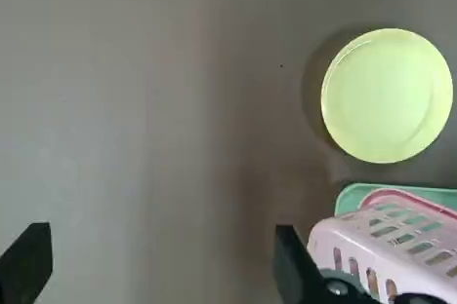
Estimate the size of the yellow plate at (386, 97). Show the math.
Real span ≈ 18.4 cm
Edge pixels: (387, 29), (387, 162)
Span in pixels = 162 - 29 = 133 px
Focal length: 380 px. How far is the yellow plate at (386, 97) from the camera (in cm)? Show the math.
Distance from the camera = focal length * real span / span in pixels = 380 * 18.4 / 133 = 52.6 cm
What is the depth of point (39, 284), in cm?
13.1
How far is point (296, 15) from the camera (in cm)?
51.5
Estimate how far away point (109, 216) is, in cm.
53.6
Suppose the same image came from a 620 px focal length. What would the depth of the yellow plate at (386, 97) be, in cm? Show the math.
Distance from the camera = focal length * real span / span in pixels = 620 * 18.4 / 133 = 85.8 cm
